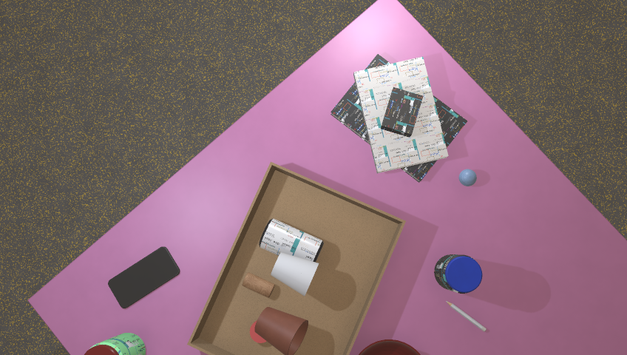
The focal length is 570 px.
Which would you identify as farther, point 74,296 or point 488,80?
point 488,80

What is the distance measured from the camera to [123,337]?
1.15 metres

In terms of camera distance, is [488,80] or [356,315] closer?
[356,315]

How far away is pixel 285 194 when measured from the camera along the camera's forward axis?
1242 millimetres

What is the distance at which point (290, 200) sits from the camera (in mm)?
1240

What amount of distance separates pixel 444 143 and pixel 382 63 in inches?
8.69

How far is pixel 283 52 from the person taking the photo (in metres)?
2.02

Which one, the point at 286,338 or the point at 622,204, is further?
the point at 622,204

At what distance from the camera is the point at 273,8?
2044 mm

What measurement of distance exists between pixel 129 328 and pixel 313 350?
0.39 metres

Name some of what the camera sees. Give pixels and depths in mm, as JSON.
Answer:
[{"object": "pencil", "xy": [466, 316], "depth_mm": 1193}, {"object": "can", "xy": [290, 241], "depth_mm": 1163}, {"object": "cup", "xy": [294, 271], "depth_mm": 1111}, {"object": "ball", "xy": [467, 177], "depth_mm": 1202}]

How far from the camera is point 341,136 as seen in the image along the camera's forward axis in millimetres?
1257

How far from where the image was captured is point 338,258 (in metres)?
1.22

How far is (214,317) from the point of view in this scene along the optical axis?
121.3 centimetres

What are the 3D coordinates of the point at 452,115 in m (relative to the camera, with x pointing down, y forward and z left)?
(-0.134, 1.234, -0.299)

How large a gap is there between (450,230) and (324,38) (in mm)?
1032

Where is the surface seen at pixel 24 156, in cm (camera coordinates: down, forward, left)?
(-7.3, 200.2, 100.6)

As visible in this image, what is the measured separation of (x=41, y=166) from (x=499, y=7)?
1696mm
